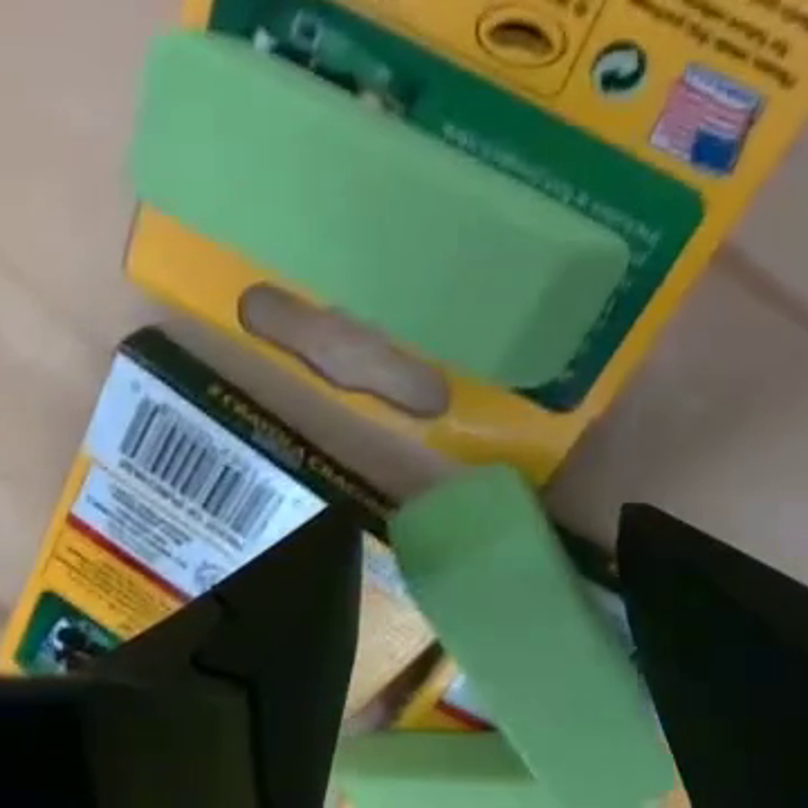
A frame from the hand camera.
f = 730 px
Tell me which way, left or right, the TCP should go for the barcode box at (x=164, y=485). Left.
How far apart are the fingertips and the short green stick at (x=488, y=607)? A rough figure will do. 1 centimetre.
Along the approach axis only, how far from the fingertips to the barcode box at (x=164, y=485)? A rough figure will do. 2 centimetres.
